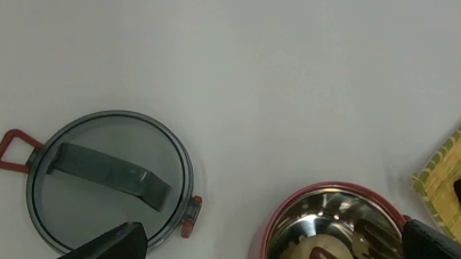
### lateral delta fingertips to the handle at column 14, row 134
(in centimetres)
23.6 cm to the left.

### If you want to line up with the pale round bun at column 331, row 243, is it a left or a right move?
Right.

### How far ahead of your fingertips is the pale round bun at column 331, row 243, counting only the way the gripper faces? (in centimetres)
12.6 cm.

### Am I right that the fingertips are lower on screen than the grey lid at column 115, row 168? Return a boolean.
True.

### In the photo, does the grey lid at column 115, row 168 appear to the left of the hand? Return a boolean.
True

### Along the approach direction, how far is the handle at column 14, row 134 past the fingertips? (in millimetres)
208 mm.

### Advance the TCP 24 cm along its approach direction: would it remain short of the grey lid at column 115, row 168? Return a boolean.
False

